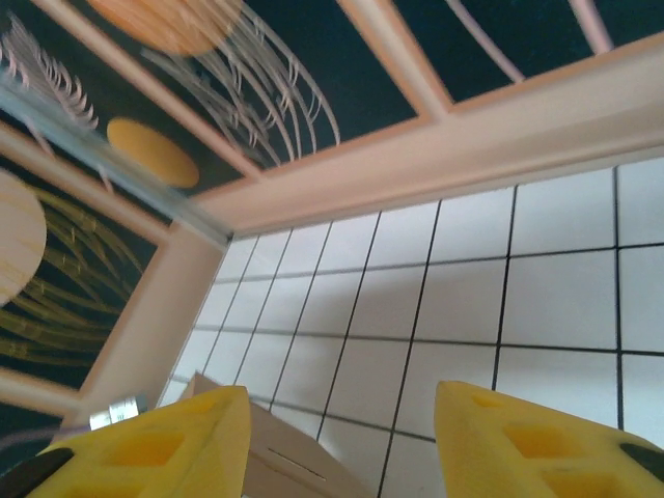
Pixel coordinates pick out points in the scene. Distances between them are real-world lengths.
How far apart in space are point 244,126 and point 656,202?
0.505 meters

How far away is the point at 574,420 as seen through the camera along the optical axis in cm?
7.0

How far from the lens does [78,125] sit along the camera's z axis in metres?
0.729

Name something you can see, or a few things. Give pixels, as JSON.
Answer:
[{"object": "paper box", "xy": [291, 472]}]

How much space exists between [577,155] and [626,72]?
10.2 centimetres

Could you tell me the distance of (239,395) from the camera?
0.086 m

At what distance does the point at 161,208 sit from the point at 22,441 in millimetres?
469

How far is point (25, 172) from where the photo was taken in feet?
2.283

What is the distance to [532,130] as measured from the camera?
0.450 m

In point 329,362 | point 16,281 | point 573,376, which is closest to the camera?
point 573,376

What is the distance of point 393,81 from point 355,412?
376 millimetres

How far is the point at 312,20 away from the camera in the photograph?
1.373 feet

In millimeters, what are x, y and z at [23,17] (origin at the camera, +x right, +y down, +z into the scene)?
(-409, -313, 540)

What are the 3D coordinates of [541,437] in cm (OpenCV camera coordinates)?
(3.6, 3.2, 7.1)

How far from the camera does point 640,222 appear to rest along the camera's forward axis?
376 mm

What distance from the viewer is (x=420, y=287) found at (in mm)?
501

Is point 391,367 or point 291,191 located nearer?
point 391,367

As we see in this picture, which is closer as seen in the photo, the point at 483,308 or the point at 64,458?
the point at 64,458
